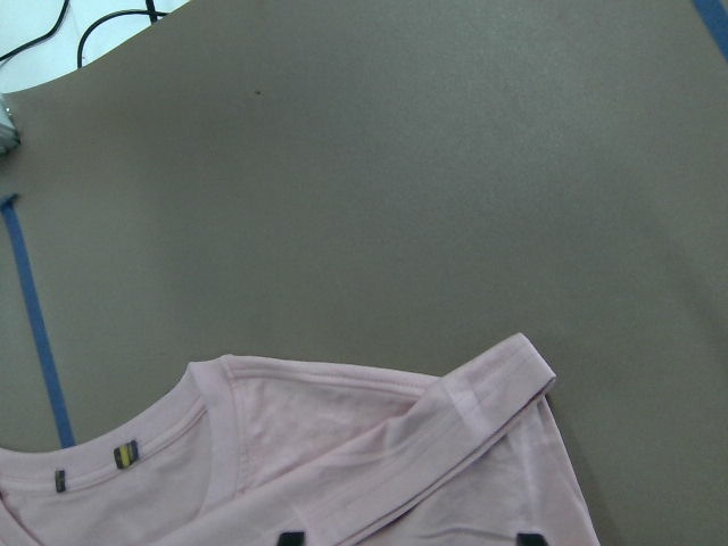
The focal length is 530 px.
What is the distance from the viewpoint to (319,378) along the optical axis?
268 millimetres

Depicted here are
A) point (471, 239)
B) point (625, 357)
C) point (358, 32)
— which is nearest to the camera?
point (625, 357)

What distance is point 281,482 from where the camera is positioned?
0.879 feet

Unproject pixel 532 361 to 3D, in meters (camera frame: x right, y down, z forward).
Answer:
(0.077, 0.041, 0.241)

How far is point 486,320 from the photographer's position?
250mm

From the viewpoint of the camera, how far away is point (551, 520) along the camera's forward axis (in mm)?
227

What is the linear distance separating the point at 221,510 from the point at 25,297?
0.183 m

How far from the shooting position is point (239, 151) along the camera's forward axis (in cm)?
29.9

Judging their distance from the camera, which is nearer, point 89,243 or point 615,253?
point 615,253

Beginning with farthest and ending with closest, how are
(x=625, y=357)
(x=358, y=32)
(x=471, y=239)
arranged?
(x=358, y=32) > (x=471, y=239) > (x=625, y=357)

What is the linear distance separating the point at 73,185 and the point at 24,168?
4.2 centimetres

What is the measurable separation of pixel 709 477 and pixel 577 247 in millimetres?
110

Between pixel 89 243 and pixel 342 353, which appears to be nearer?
pixel 342 353

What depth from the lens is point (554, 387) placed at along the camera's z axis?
0.239m

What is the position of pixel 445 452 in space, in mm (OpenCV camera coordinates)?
(37, 84, 243)

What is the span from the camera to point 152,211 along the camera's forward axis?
1.018ft

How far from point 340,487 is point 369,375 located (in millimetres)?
56

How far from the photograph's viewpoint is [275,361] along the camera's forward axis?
27.6 cm

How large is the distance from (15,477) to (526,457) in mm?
296

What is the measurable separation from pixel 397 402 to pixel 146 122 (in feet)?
0.733

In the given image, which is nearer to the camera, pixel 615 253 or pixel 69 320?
pixel 615 253

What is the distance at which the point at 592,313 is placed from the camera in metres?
0.238

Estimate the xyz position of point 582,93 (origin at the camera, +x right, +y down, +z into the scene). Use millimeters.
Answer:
(103, -84, 250)
